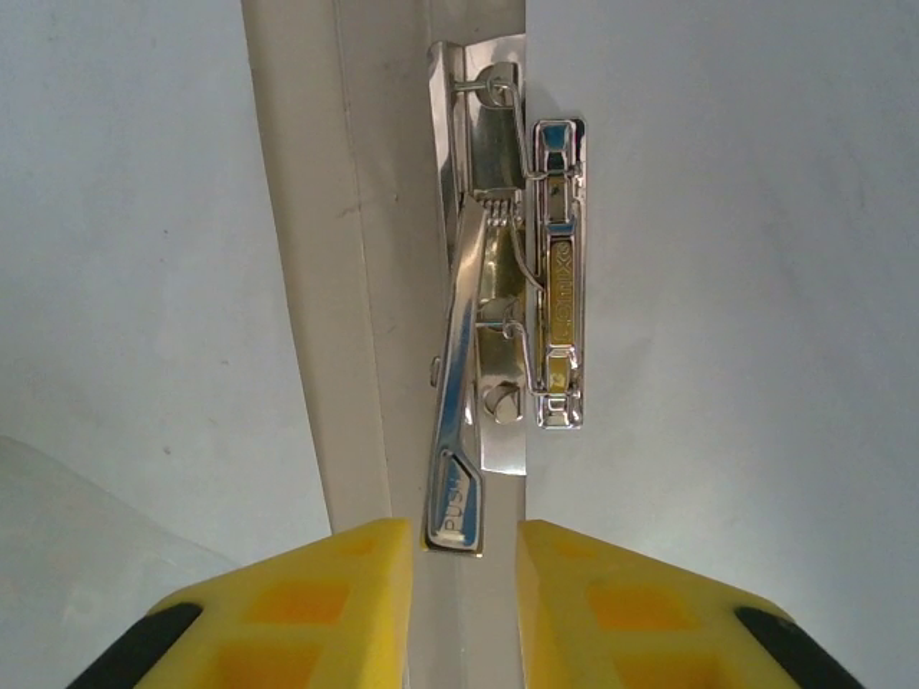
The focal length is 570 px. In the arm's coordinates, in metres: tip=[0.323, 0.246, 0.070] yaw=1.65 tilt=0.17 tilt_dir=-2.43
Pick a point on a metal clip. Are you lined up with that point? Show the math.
Metal clip: at (554, 273)
Going straight down, the gripper lands at: (468, 520)
Gap right in the picture ≈ 0.015 m
Gap up in the picture ≈ 0.038 m
Picture right, in the arm's axes = (cos(yaw), sin(yaw)) = (cos(1.65), sin(1.65)) = (-0.079, 0.997)
Picture up, in the arm's axes = (-sin(yaw), cos(yaw)) = (-0.997, -0.079)
Move = gap right * picture right + gap up * picture up = 0.015 * (-0.079, 0.997) + 0.038 * (-0.997, -0.079) = (-0.039, 0.012) m
New position = tip + move = (0.323, 0.246) + (-0.039, 0.012) = (0.284, 0.258) m
Length of the move = sqrt((-0.039)^2 + 0.012^2) = 0.041 m
Lined up (within 0.02 m)? 0.041 >= 0.02, so no
